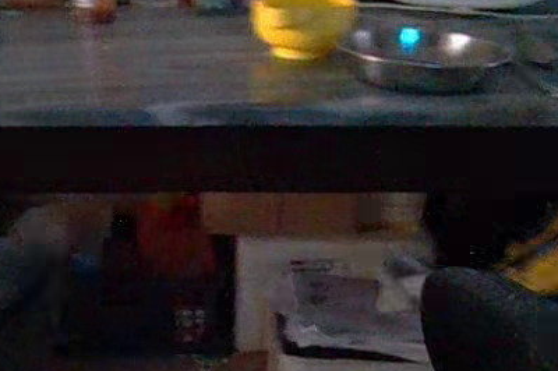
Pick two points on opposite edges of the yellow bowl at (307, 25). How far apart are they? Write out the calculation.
Physical span: about 9.8 cm
Opposite edges: (253, 25), (350, 25)
Apparent span = 350 - 253 = 97 px
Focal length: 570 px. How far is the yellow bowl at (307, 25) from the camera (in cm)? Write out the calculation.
Depth = focal length * physical span / apparent span = 570 * 9.8 / 97 = 57.6 cm
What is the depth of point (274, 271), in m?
1.073
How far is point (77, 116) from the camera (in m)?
0.460
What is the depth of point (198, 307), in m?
1.176
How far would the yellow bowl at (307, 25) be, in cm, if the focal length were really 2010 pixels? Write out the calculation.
Depth = focal length * physical span / apparent span = 2010 * 9.8 / 97 = 203.1 cm
